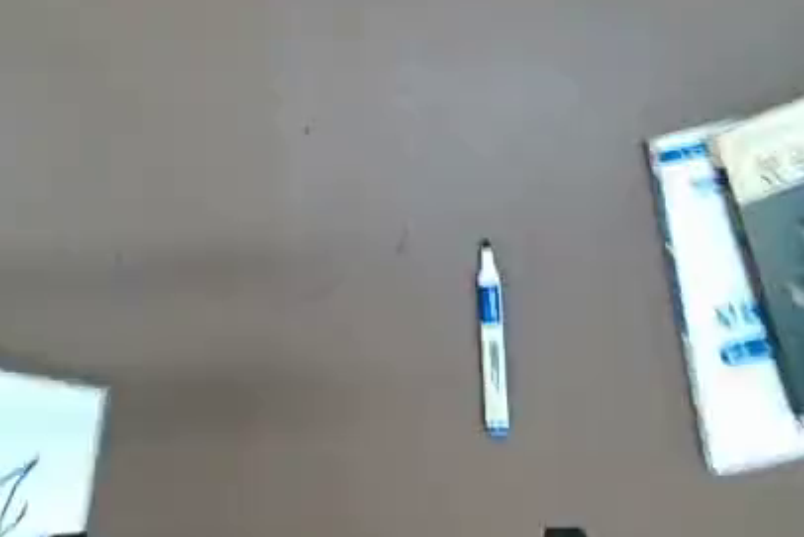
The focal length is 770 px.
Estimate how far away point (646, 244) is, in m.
0.529
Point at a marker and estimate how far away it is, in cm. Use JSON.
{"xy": [490, 280], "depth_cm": 52.4}
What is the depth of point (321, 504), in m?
0.544
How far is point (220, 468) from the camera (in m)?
0.540
